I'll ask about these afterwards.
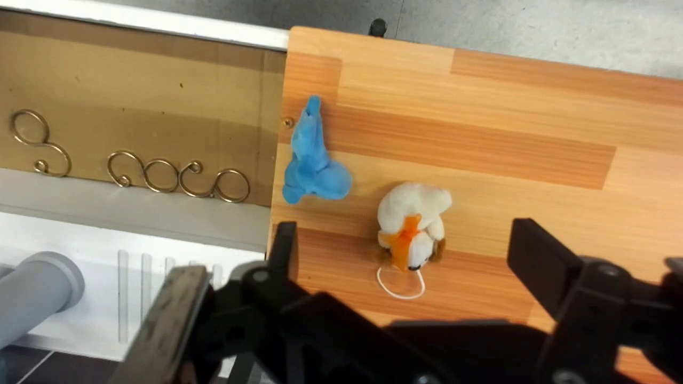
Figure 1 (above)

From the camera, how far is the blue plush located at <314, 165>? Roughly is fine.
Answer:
26 cm.
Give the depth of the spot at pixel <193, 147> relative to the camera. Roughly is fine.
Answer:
39 cm.
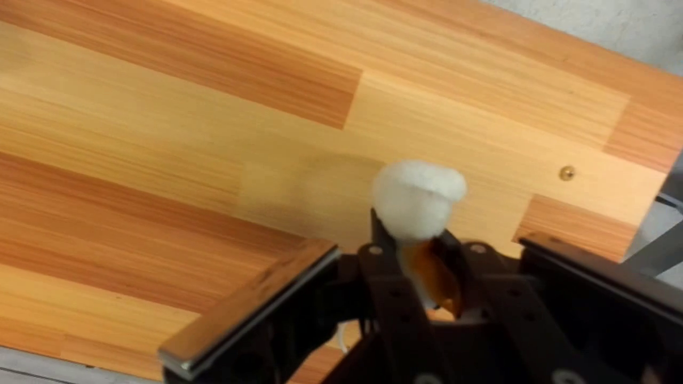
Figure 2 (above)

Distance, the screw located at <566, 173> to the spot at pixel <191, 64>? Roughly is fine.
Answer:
22 cm.
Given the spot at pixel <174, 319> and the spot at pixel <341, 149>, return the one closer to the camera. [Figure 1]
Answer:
The spot at pixel <174, 319>.
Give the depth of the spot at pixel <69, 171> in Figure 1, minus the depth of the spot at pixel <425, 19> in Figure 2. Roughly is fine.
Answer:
20 cm.
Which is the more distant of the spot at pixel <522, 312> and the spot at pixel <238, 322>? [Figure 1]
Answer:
The spot at pixel <522, 312>.
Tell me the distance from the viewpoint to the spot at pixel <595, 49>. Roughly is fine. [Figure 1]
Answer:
73 cm.
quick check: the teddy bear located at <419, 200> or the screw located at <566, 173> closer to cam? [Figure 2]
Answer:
The teddy bear.
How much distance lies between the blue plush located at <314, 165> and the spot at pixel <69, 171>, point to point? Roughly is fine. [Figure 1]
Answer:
30 cm.
